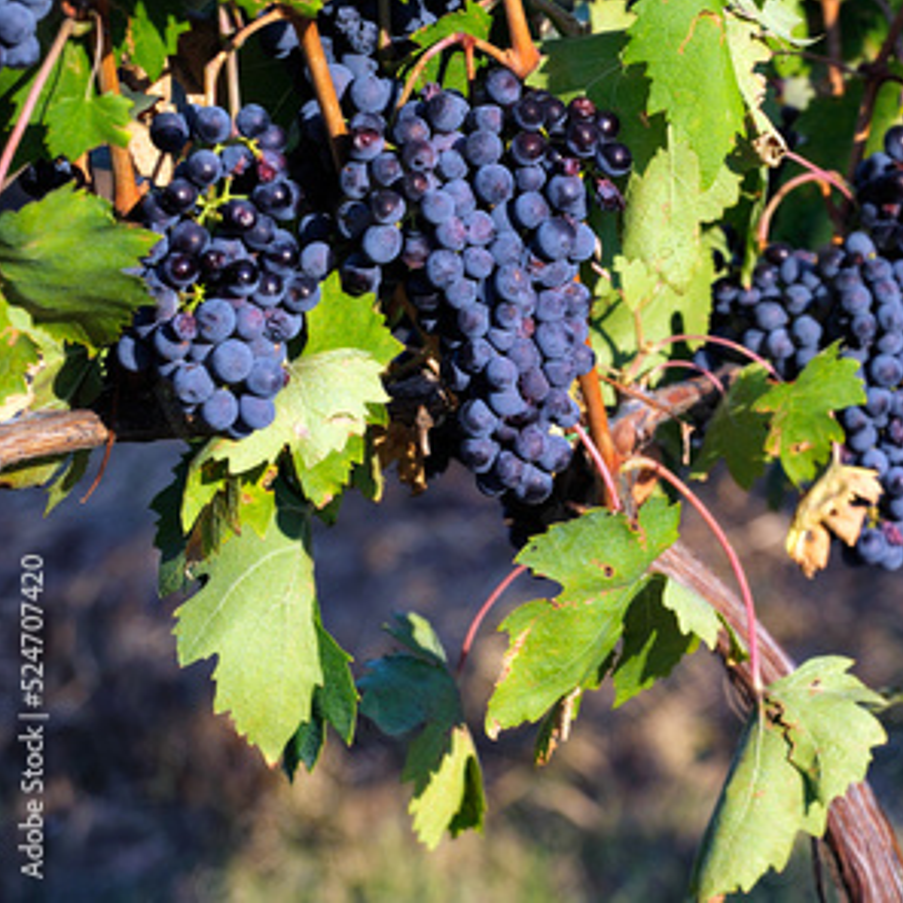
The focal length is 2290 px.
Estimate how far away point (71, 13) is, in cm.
71.9
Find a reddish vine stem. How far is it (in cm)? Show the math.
Position in the image: (849, 813)
Edges: (697, 379), (898, 898)
Span in pixels = √((898 - 697)² + (898 - 379)²) = 557 px
Actual span ≈ 21.7 cm
Distance = focal length · actual span / span in pixels = 2290 · 21.7 / 557 = 89.2 cm
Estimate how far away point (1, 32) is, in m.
0.693
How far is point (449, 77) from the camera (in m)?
0.770
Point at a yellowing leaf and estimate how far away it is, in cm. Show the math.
Position in the image: (831, 514)
Edges: (797, 562), (864, 471)
Span in pixels = √((864 - 797)² + (562 - 471)²) = 113 px
Actual span ≈ 4.4 cm
Distance = focal length · actual span / span in pixels = 2290 · 4.4 / 113 = 89.2 cm
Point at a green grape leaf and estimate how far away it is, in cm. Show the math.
Position in the image: (257, 629)
Edges: (269, 764), (285, 504)
Span in pixels = √((285 - 269)² + (764 - 504)²) = 260 px
Actual span ≈ 9.1 cm
Distance = focal length · actual span / span in pixels = 2290 · 9.1 / 260 = 80.2 cm
